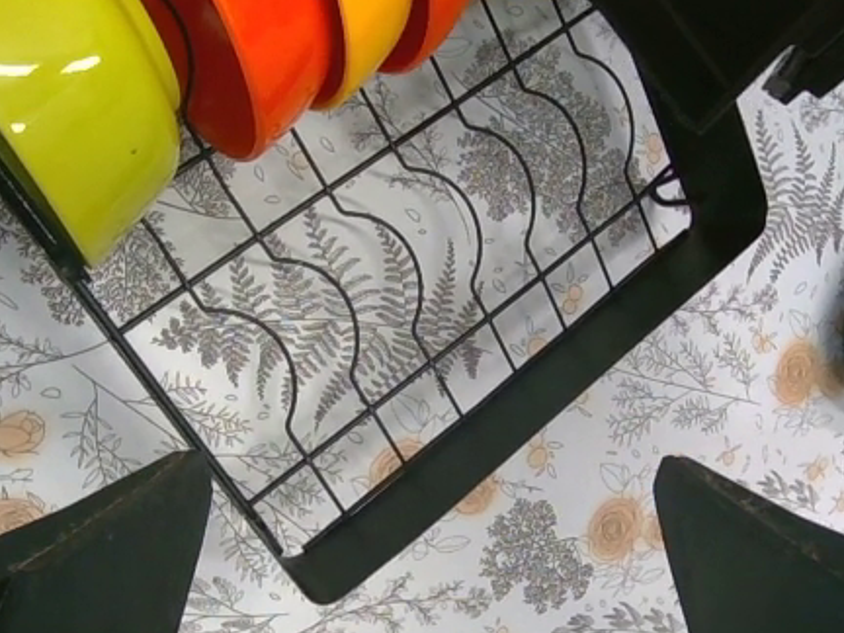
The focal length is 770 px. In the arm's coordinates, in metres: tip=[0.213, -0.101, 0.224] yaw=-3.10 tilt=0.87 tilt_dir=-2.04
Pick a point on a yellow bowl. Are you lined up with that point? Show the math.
Yellow bowl: pixel (20, 0)
Where the gripper would land, going straight down: (193, 357)
Error right in the picture ≈ -0.062 m
Error up in the picture ≈ 0.102 m
Picture right, in the arm's axes = (cos(yaw), sin(yaw)) = (cos(-3.10), sin(-3.10)) = (-0.999, -0.042)
Picture up, in the arm's axes = (-sin(yaw), cos(yaw)) = (0.042, -0.999)
Move = error right × picture right + error up × picture up = -0.062 × (-0.999, -0.042) + 0.102 × (0.042, -0.999) = (0.066, -0.099) m
New position = tip + move = (0.213, -0.101) + (0.066, -0.099) = (0.279, -0.200) m
Distance to move = √(0.066² + (-0.099)²) = 0.119 m
Lined up (within 0.02 m)? 0.119 ≥ 0.02, so no
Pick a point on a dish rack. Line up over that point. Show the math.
Dish rack: pixel (360, 348)
Where the gripper would land, going straight down: (193, 357)
Error right in the picture ≈ 0.077 m
Error up in the picture ≈ 0.000 m
Picture right, in the arm's axes = (cos(yaw), sin(yaw)) = (cos(-3.10), sin(-3.10)) = (-0.999, -0.042)
Picture up, in the arm's axes = (-sin(yaw), cos(yaw)) = (0.042, -0.999)
Move = error right × picture right + error up × picture up = 0.077 × (-0.999, -0.042) + 0.000 × (0.042, -0.999) = (-0.077, -0.003) m
New position = tip + move = (0.213, -0.101) + (-0.077, -0.003) = (0.136, -0.104) m
Distance to move = √((-0.077)² + (-0.003)²) = 0.077 m
Already lined up (within 0.02 m)? 0.077 ≥ 0.02, so no
